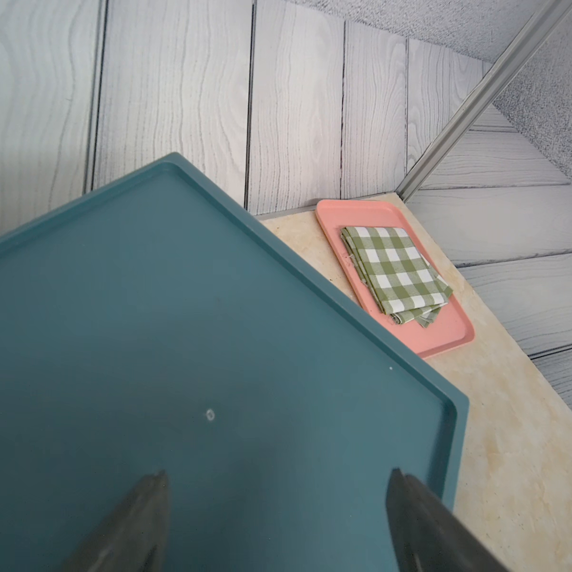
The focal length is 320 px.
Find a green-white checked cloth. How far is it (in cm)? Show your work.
Position in the image: (409, 291)
Edges: (358, 227), (432, 320)
Size in pixels = √((432 − 358)² + (320 − 227)²) = 119 px
Actual size ≈ 19.1 cm
Depth = focal length × actual size ÷ size in pixels = 320 × 19.1 ÷ 119 = 51.4 cm
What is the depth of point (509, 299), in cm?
64.6
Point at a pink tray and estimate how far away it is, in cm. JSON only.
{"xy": [451, 330], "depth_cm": 54.4}
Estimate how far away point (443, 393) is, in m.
0.161
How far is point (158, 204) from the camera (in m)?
0.168
